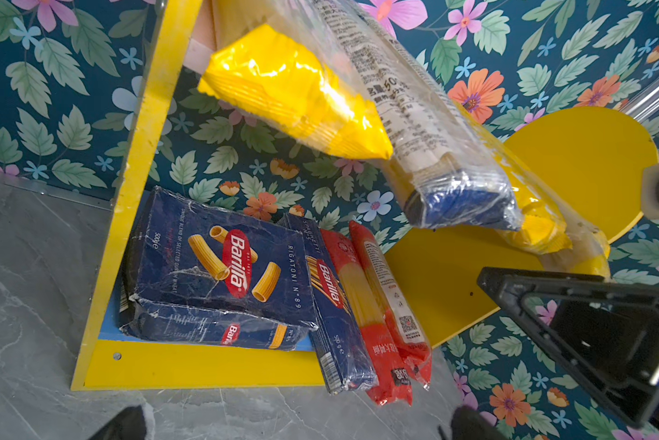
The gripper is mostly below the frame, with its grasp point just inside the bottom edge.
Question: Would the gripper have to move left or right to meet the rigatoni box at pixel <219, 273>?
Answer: left

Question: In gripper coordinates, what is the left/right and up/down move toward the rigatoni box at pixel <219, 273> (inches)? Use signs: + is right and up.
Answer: [-3.3, -3.4]

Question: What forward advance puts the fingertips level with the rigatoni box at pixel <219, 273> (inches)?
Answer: 8.9

